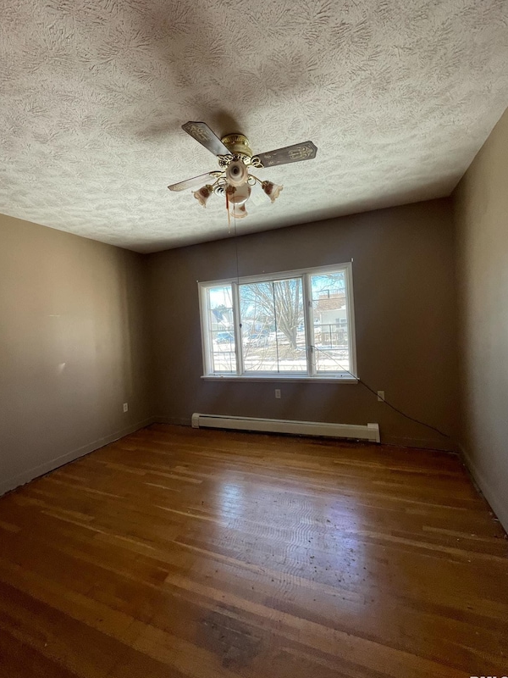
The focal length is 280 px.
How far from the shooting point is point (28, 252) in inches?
111

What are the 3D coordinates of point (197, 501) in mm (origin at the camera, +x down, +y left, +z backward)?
(1304, 456, -2318)

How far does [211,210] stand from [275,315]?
1.45 metres

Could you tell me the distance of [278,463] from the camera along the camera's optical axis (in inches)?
113

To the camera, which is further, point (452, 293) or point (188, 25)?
point (452, 293)

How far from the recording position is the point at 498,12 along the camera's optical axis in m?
1.05

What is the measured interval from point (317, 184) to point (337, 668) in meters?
2.95

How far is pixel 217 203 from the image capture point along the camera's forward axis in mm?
2678

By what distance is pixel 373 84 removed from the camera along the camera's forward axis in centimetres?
137

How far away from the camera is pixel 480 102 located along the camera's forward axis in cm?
151

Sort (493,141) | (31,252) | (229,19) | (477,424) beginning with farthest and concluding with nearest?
(31,252)
(477,424)
(493,141)
(229,19)

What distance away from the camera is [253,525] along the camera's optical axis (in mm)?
2026

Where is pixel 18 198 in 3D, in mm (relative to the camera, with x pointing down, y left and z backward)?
(-1176, 1973, -2341)

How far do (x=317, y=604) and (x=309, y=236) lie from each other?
322cm

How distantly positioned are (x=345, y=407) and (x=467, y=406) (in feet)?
3.78

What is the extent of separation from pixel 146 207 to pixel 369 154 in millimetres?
1961

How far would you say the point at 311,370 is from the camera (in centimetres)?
349

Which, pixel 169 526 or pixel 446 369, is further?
pixel 446 369

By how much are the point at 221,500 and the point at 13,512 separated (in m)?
1.68

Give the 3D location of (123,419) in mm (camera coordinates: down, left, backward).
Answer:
(1090, 1780, -3873)

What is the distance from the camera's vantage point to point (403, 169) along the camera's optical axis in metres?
2.25

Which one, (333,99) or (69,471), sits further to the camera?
(69,471)

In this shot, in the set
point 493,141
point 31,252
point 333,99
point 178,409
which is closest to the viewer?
point 333,99
